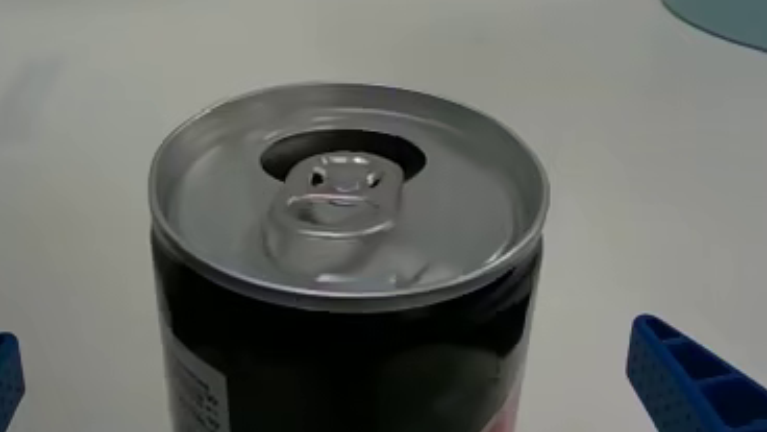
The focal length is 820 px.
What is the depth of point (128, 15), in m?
0.441
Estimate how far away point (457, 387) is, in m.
0.096
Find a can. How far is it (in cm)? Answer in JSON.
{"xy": [344, 326], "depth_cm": 8.8}
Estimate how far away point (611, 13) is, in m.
0.450
